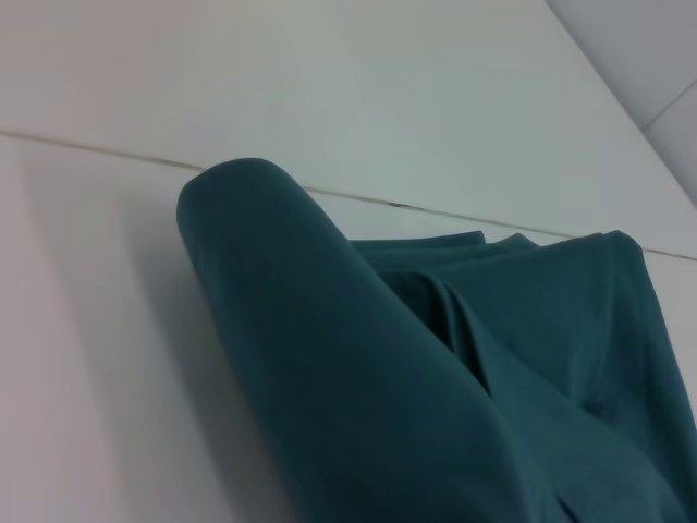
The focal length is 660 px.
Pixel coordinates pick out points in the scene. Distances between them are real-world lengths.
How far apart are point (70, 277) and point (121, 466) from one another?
0.069 metres

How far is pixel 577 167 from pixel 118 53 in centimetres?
39.6

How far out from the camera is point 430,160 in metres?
0.426

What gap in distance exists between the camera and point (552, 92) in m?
0.649

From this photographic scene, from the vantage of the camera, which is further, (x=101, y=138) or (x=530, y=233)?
(x=530, y=233)

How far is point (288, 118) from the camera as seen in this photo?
363 millimetres

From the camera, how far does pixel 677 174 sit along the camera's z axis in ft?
2.382

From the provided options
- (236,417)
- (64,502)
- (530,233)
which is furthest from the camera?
(530,233)

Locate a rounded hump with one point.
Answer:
[284,283]

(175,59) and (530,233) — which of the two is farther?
(530,233)

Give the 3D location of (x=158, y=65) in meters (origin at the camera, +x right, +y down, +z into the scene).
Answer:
(-0.090, -0.099, 0.328)

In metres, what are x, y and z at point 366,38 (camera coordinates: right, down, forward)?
(0.018, -0.164, 0.481)

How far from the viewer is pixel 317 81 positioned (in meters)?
0.406

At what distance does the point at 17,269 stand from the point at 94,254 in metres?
0.027

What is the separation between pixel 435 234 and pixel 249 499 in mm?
203

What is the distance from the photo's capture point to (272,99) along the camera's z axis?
0.366 metres

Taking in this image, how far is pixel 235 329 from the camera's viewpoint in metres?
0.231

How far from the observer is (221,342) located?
0.792 ft
